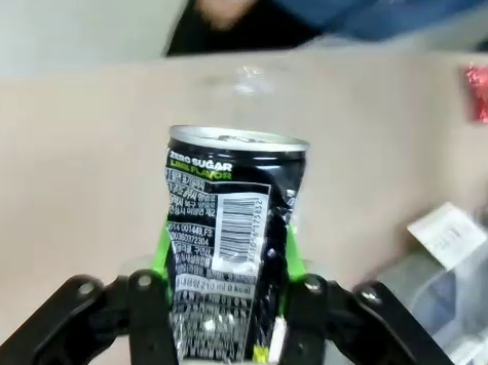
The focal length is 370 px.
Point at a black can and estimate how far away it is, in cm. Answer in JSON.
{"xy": [233, 179], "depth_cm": 12.1}
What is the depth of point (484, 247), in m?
0.443
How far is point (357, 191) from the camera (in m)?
0.486
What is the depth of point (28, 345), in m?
0.081
